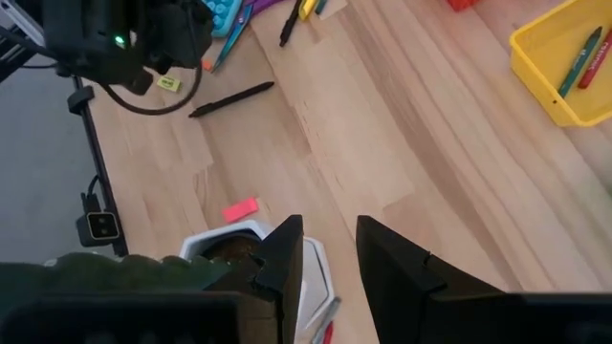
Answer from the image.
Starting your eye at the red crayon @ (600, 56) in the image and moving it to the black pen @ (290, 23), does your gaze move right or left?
Left
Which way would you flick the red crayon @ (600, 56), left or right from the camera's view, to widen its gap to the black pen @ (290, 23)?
Right
